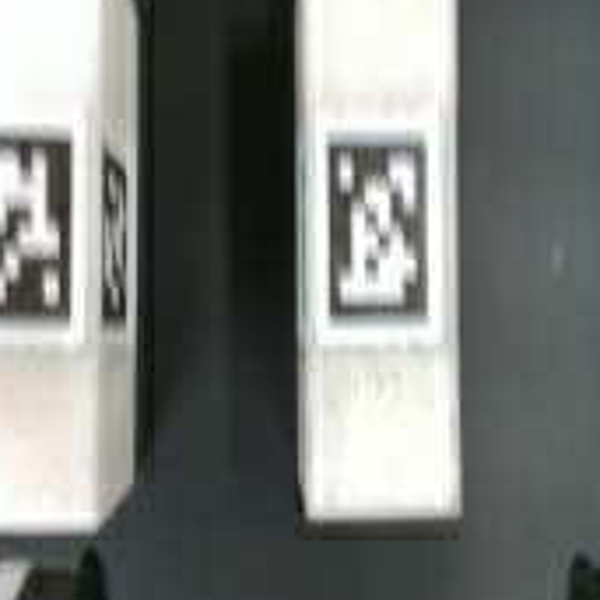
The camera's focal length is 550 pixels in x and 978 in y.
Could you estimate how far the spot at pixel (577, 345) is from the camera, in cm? 14.0
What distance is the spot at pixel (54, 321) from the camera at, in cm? 10.2
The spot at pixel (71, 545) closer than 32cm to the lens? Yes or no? Yes.
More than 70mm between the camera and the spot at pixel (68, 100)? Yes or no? Yes.
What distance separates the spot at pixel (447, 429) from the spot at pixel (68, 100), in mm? 79
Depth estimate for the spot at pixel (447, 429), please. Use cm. 10.6
